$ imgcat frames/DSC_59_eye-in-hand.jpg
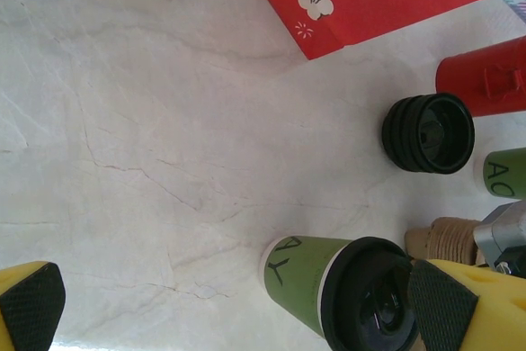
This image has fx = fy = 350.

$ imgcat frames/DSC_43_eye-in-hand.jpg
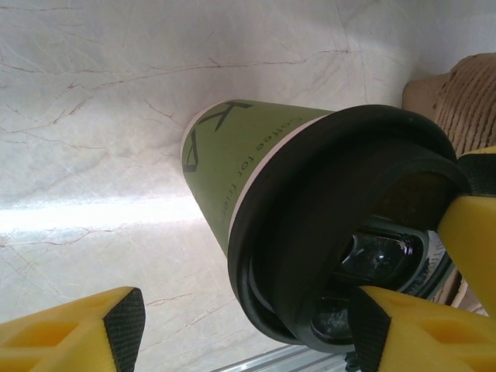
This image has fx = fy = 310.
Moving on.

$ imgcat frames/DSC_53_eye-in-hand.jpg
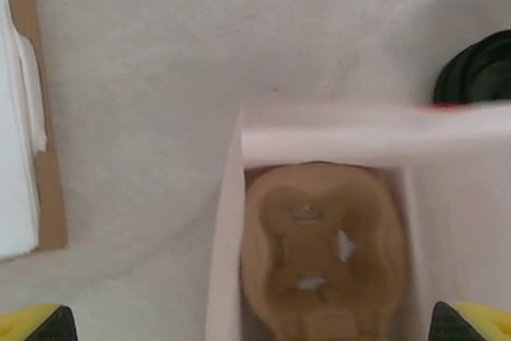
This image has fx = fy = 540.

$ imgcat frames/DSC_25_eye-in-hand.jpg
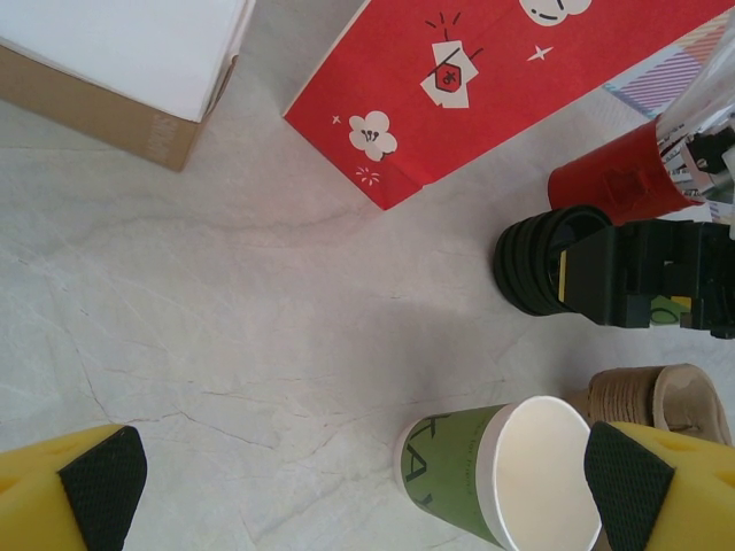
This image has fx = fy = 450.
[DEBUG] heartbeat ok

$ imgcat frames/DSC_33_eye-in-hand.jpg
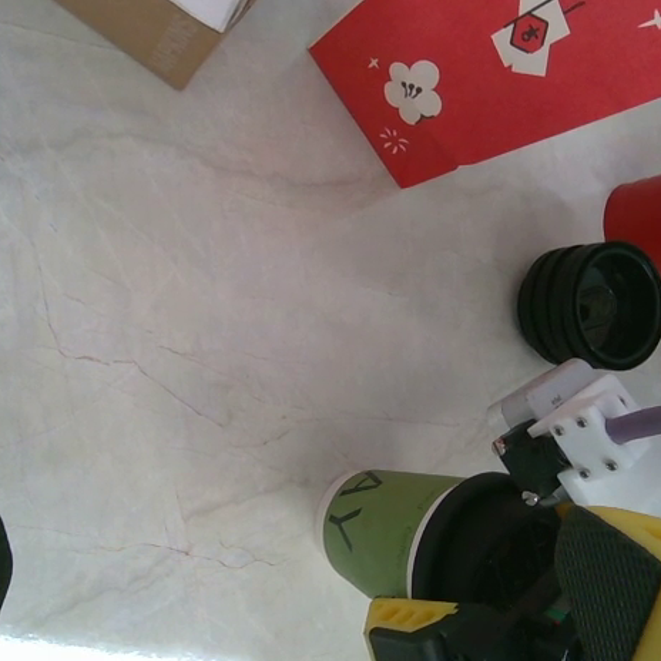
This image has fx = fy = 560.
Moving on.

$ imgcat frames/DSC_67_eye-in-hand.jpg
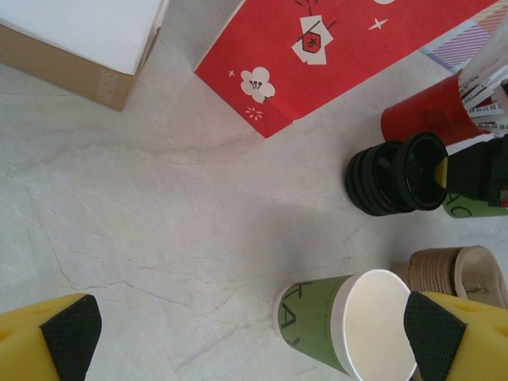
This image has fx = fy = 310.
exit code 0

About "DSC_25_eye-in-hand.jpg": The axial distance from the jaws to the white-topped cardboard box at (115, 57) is 18.7 centimeters.
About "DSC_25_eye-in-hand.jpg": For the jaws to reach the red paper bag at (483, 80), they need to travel 6.6 centimeters right, 6.1 centimeters up and 19.7 centimeters forward.
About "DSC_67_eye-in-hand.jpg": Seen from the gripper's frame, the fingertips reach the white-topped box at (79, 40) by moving 12.2 centimeters left, 7.3 centimeters up and 17.8 centimeters forward.
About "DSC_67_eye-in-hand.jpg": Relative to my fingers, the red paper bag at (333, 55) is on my right.
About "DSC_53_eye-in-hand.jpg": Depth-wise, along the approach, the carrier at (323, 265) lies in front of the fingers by 22.6 centimeters.
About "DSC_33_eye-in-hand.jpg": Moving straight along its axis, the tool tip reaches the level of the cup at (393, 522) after 12.5 centimeters.
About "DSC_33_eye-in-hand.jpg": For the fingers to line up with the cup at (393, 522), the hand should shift 5.3 centimeters right.
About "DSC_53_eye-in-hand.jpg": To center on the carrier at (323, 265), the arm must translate right.
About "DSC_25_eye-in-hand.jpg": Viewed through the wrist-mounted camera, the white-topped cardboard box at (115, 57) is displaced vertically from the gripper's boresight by 7.3 centimeters up.
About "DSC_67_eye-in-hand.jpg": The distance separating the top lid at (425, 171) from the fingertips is 35.1 centimeters.
